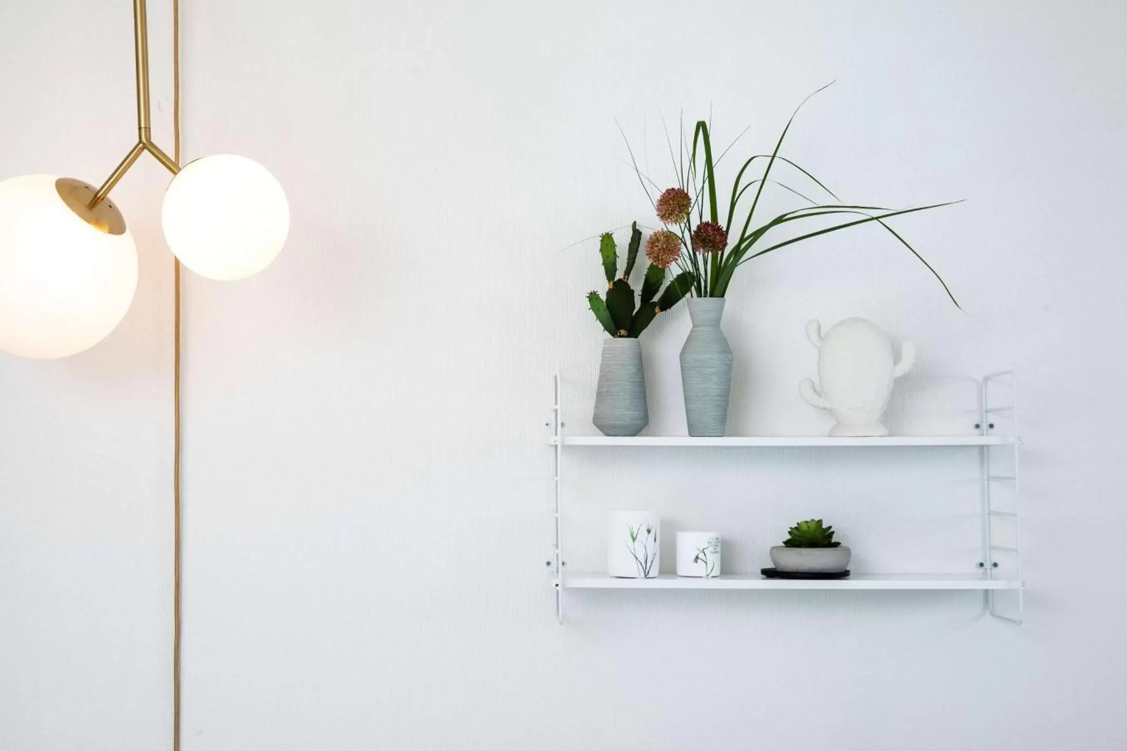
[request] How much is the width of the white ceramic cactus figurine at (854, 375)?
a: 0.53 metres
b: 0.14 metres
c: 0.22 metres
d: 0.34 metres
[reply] b: 0.14 metres
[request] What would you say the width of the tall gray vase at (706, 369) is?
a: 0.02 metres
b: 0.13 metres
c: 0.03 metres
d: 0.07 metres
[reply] d: 0.07 metres
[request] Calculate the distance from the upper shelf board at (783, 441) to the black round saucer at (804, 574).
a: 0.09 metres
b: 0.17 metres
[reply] b: 0.17 metres
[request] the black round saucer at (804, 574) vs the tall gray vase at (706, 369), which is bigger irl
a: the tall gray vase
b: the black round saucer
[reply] a: the tall gray vase
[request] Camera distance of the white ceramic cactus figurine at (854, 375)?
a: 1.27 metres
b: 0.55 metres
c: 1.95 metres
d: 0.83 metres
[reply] c: 1.95 metres
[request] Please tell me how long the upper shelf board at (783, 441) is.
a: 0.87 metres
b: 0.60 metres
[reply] b: 0.60 metres
